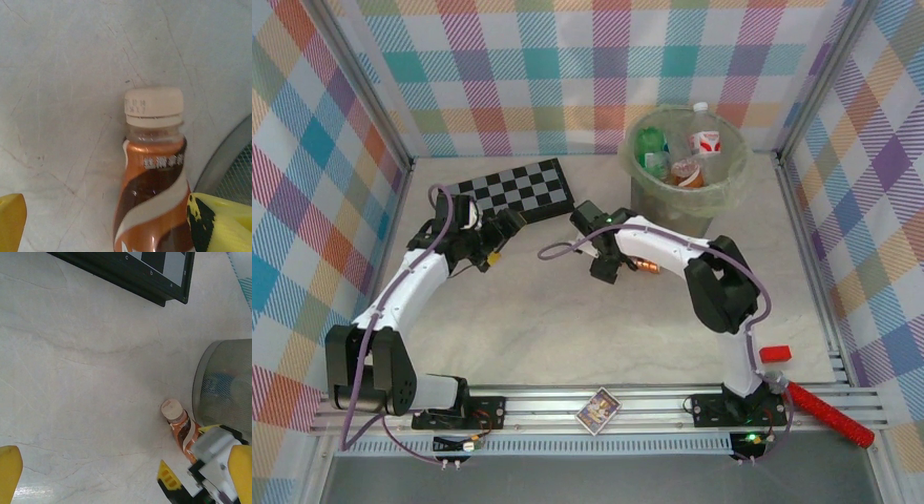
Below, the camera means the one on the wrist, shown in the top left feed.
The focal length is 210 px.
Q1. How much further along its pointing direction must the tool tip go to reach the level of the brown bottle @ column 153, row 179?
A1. about 1.9 centimetres

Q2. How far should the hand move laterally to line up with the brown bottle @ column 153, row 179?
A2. right: 2.5 centimetres

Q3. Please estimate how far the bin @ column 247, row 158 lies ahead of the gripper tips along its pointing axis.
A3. about 6.3 centimetres

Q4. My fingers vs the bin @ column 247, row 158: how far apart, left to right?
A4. right: 10.9 centimetres

